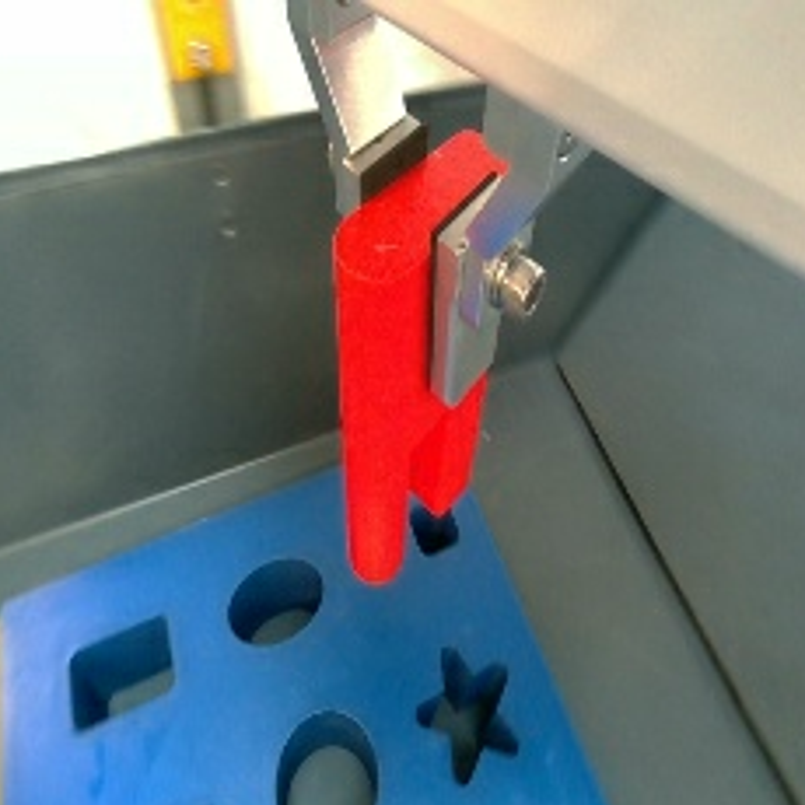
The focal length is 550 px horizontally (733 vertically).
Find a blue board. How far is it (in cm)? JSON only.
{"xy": [103, 796], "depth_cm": 21.7}
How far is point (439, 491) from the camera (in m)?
0.194
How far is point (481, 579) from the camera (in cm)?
27.1
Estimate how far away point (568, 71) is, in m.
0.069
